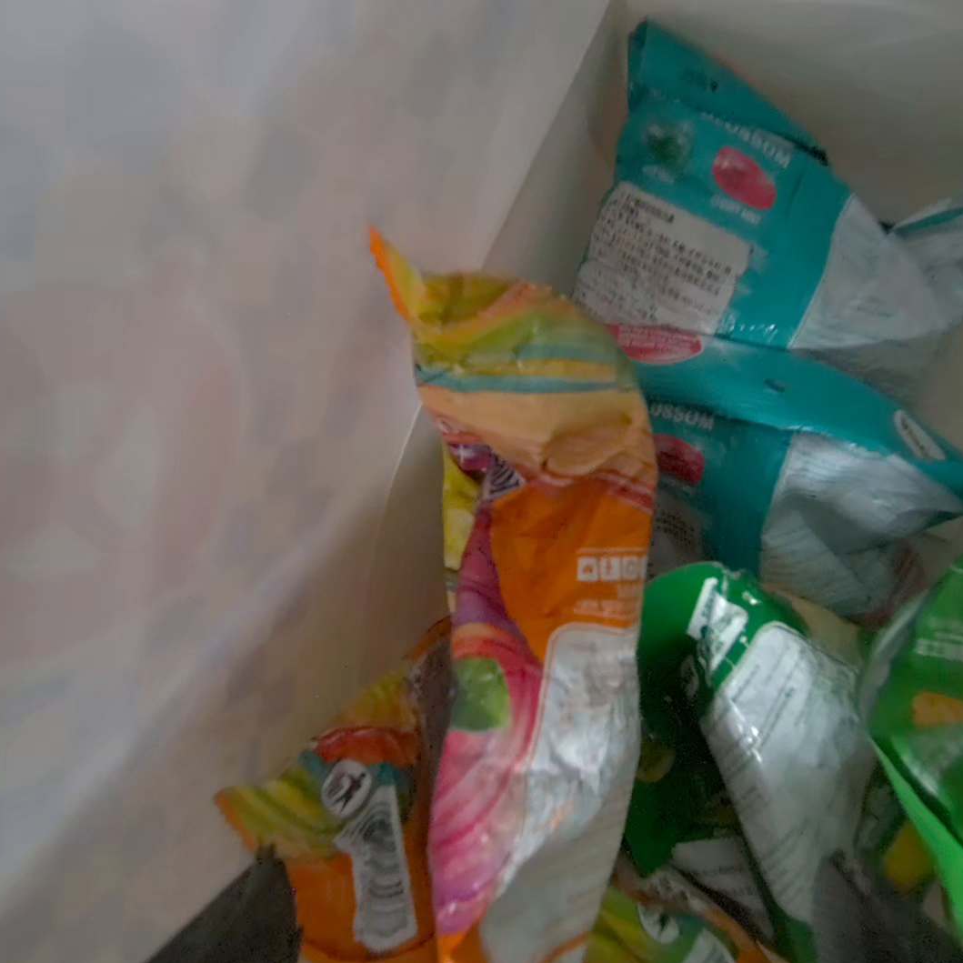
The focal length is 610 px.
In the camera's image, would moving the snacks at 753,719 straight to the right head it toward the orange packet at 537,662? no
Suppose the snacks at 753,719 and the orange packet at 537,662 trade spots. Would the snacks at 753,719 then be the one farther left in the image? yes
